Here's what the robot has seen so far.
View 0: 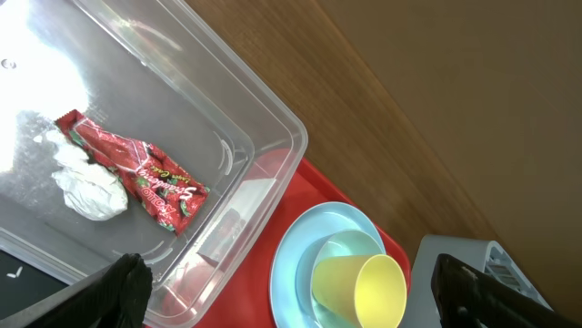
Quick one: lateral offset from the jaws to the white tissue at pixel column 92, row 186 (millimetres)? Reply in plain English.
It's 153 millimeters left.
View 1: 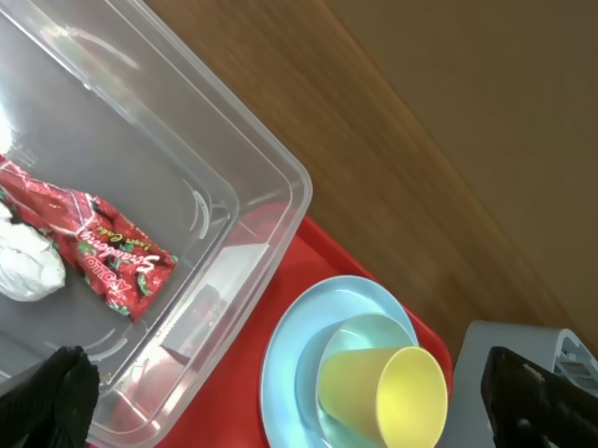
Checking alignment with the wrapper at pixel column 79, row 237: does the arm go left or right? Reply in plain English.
Pretty sure it's left.
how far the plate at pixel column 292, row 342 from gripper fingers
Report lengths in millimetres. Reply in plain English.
About 261 millimeters from the plate at pixel column 292, row 342.
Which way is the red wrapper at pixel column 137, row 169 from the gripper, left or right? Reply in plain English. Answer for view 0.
Left, I think.
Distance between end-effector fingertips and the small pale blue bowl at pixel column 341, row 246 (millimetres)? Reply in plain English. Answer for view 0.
285 millimeters, roughly.
